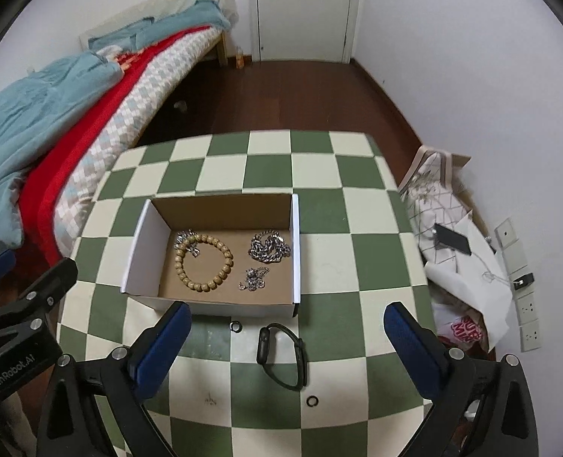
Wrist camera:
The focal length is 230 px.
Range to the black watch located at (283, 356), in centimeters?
21.8 cm
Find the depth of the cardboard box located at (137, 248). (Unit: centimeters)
21.5 cm
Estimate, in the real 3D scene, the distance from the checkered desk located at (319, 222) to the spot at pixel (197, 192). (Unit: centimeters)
18.6 cm
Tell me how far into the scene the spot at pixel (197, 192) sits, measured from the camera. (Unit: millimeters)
333 mm
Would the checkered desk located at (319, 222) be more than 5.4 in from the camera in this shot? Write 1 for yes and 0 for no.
1
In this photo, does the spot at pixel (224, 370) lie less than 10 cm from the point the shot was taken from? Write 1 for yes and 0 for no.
0
